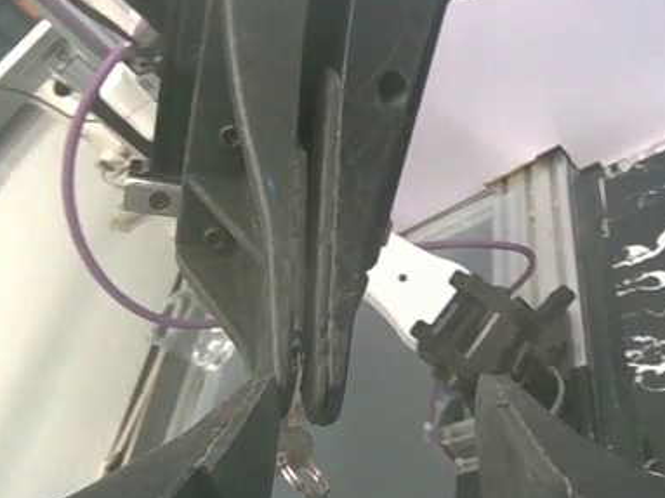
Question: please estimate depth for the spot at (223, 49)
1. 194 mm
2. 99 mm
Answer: 1. 194 mm

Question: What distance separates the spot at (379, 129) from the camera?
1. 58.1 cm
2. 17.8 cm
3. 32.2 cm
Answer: 2. 17.8 cm

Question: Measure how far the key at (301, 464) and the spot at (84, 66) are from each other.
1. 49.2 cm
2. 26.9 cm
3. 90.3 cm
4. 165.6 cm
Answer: 3. 90.3 cm

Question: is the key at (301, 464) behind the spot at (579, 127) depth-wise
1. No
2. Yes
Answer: 1. No

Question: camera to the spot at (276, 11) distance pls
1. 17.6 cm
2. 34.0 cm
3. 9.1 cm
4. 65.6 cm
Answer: 1. 17.6 cm

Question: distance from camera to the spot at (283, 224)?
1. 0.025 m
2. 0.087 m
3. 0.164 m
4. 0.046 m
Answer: 3. 0.164 m

